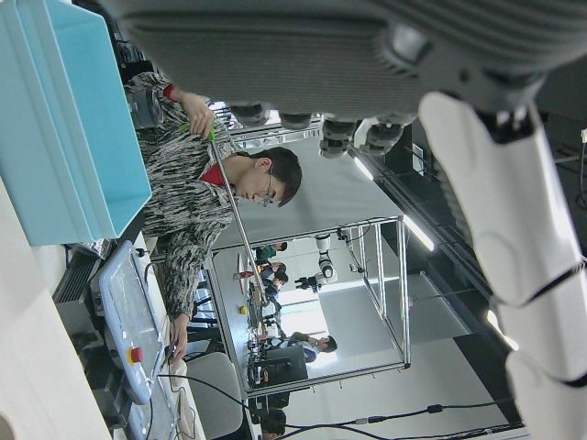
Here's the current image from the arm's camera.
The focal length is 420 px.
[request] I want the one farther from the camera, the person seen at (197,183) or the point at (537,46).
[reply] person seen at (197,183)
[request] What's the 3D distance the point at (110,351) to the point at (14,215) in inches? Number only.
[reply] 13.9
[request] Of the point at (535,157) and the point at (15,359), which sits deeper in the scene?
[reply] point at (15,359)
